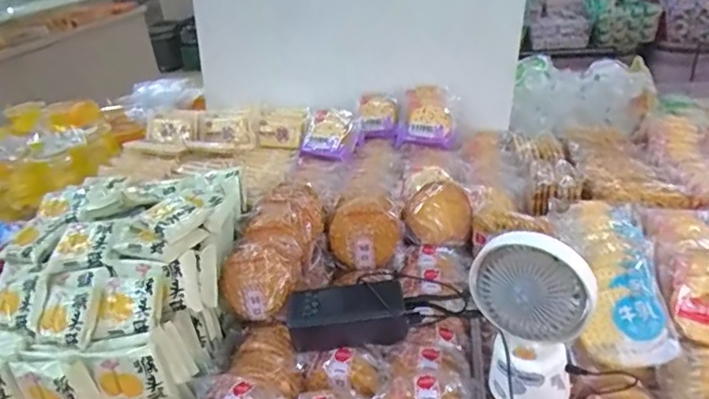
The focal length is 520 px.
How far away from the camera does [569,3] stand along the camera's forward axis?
2.600 meters

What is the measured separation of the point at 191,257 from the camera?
1.938 ft

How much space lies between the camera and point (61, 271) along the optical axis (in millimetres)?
606

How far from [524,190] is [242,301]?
16.67 inches

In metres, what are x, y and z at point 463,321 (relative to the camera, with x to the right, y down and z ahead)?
(0.130, 0.144, 0.613)

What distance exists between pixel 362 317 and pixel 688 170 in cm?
52.3

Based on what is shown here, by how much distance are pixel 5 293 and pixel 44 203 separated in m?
0.149

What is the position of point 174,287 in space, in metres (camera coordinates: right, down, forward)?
(-0.200, 0.098, 0.573)

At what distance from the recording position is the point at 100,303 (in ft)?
1.836

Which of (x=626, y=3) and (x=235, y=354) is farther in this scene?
(x=626, y=3)

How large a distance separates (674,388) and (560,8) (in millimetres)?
2452

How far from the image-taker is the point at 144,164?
2.825 ft

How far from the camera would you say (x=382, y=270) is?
698mm

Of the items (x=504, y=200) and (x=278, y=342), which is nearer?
(x=278, y=342)

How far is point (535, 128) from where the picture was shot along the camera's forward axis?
926 millimetres

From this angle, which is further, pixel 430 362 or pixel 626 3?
pixel 626 3

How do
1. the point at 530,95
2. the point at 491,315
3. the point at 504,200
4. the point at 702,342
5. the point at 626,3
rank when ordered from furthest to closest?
the point at 626,3
the point at 530,95
the point at 504,200
the point at 702,342
the point at 491,315

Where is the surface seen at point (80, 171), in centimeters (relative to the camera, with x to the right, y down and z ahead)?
(-43.7, -4.4, 82.3)

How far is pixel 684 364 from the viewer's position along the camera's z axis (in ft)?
1.728

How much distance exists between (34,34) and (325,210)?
2348mm

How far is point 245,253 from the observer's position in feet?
2.083

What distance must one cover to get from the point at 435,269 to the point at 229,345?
0.276 metres

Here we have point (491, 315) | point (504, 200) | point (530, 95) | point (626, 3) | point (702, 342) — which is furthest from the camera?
point (626, 3)
